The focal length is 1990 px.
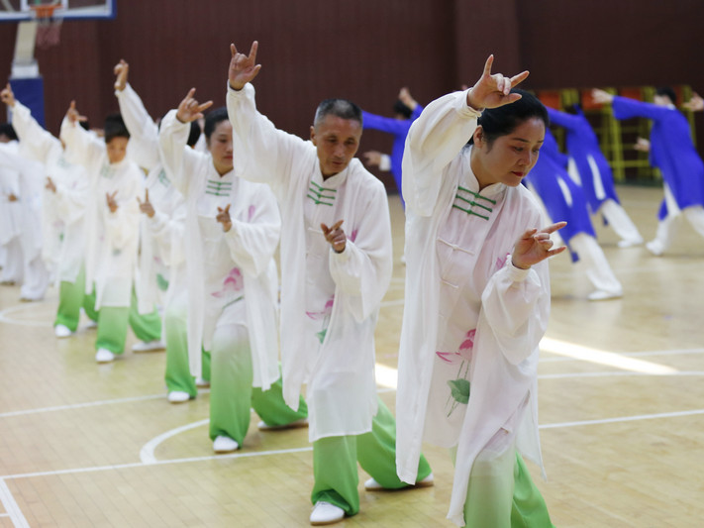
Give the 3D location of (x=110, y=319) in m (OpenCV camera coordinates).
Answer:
(-2.00, 0.46, 16.47)

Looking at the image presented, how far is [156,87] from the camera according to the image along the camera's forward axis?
43.1 m

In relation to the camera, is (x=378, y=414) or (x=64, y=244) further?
(x=64, y=244)

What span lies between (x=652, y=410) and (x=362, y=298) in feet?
11.2

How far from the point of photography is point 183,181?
11.8 m

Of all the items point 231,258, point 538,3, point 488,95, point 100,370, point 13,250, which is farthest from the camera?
point 538,3

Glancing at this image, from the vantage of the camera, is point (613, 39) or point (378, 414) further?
point (613, 39)

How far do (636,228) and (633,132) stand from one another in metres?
17.8

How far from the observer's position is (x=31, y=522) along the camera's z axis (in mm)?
9028

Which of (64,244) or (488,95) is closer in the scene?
(488,95)

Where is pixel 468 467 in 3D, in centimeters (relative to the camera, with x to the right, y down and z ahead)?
(38, 67, 655)

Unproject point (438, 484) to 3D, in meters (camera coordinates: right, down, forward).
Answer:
(0.42, 1.07, 9.61)

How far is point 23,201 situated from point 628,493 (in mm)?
17166

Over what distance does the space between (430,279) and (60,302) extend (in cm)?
1230

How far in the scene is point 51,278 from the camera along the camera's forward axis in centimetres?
2518

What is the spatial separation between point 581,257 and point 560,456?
959 cm

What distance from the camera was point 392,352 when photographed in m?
15.7

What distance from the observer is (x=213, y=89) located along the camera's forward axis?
1724 inches

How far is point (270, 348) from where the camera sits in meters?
11.2

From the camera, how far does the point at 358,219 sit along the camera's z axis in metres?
9.15

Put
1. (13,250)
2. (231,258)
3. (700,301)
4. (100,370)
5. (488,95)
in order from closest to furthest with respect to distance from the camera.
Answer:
(488,95), (231,258), (100,370), (700,301), (13,250)

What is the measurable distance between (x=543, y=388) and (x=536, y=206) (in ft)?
20.5

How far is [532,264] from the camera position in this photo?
20.5 feet
